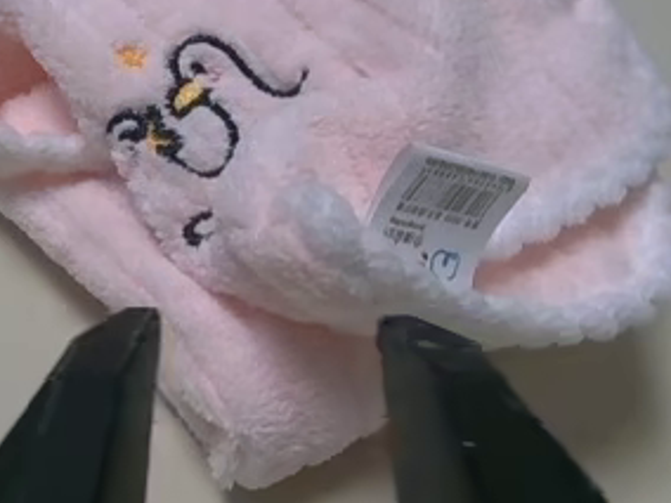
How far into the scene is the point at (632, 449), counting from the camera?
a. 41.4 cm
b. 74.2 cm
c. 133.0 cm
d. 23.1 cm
d
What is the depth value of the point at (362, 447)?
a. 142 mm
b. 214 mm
b
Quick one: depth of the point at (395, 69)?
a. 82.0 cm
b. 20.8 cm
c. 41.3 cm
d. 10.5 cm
b
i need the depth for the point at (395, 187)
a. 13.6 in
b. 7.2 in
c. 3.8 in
b
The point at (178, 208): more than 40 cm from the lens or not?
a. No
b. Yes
a
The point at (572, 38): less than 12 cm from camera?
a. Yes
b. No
b
